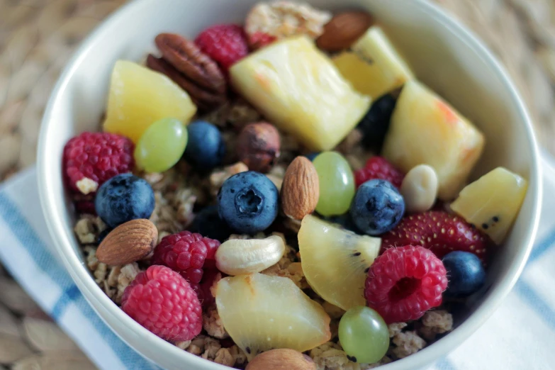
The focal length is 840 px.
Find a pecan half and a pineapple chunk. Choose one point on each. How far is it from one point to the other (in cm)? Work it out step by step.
Pecan half: pixel (190, 70), depth ≈ 27.2 cm
Pineapple chunk: pixel (300, 91), depth ≈ 27.6 cm
Offset in the image plane ≈ 3.6 cm
Depth offset = 27.6 - 27.2 = 0.4 cm
Total distance = sqrt(offset in the image plane^2 + depth offset^2) = sqrt(3.6^2 + 0.4^2) = 3.6 cm
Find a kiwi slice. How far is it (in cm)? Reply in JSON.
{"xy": [336, 261], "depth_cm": 24.3}
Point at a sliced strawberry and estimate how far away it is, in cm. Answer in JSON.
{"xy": [438, 234], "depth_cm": 25.3}
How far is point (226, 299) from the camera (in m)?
0.23
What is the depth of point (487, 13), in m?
0.35
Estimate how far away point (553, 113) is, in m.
0.33
